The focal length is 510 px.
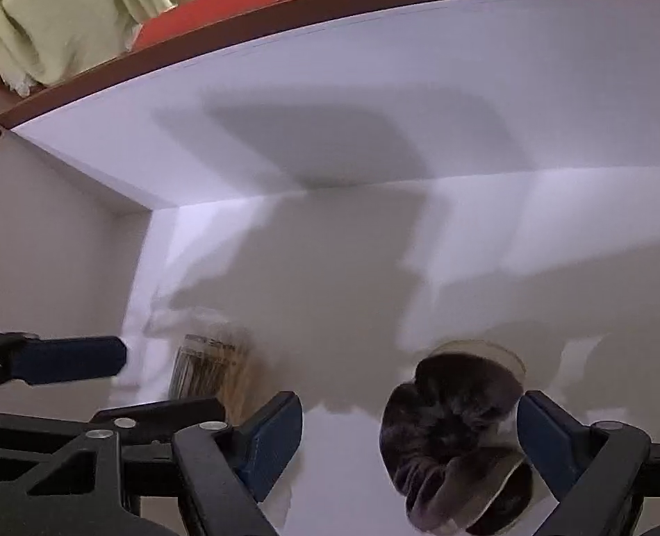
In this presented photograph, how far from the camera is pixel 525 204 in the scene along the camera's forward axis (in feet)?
0.723

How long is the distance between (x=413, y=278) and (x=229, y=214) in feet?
0.385

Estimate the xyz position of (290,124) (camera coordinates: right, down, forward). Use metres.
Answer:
(-0.018, -0.062, 0.221)

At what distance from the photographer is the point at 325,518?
0.200m

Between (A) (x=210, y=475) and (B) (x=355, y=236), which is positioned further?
(B) (x=355, y=236)

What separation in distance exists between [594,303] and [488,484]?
0.092 metres

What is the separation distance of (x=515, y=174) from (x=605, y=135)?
4.9 cm

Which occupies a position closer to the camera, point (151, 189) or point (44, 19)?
point (151, 189)

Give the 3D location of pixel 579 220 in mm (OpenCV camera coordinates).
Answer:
(108, -21, 206)

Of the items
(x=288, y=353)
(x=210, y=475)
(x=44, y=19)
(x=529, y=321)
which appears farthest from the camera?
(x=44, y=19)

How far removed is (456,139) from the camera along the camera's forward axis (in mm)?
213

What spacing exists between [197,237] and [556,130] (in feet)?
0.657

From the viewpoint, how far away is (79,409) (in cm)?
28.1

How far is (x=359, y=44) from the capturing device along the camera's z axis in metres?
0.171

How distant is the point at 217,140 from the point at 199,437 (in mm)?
174

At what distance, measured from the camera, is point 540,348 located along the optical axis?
0.194 meters

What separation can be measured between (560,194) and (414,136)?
0.071m

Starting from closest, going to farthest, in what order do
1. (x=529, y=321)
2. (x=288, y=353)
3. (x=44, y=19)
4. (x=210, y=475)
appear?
1. (x=210, y=475)
2. (x=529, y=321)
3. (x=288, y=353)
4. (x=44, y=19)

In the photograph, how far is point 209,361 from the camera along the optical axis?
225mm

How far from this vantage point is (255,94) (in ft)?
0.667

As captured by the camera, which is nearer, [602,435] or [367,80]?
[602,435]

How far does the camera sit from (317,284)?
9.80 inches

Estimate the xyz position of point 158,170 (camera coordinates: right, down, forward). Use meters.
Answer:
(-0.095, -0.053, 0.271)
